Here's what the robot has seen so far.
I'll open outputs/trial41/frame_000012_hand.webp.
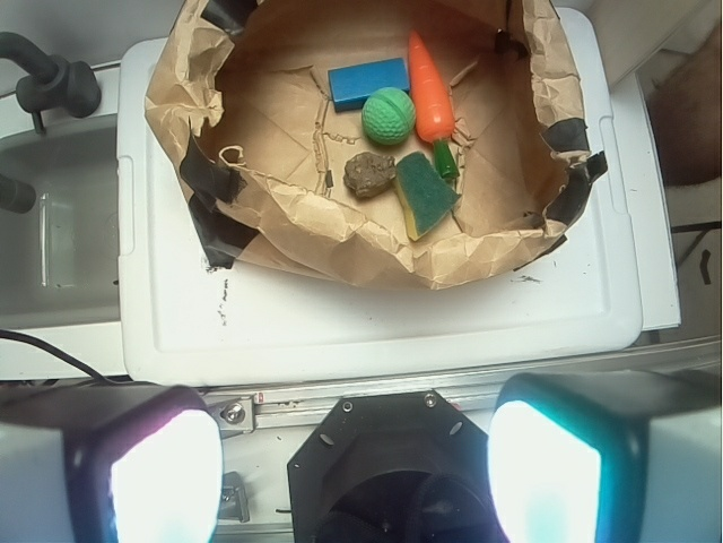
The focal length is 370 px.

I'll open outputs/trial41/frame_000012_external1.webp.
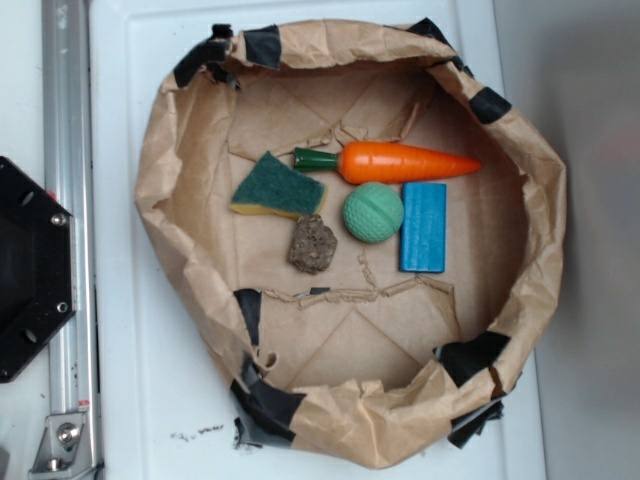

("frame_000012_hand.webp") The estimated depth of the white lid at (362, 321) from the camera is 27.4 centimetres.
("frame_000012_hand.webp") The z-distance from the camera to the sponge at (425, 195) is 26.5 centimetres.
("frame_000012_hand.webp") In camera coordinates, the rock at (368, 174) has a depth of 27.2 centimetres.
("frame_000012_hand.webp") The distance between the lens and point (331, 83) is 29.0 centimetres.
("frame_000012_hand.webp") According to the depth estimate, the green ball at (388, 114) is 26.9 centimetres from the camera.
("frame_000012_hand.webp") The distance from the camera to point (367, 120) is 27.5 centimetres.
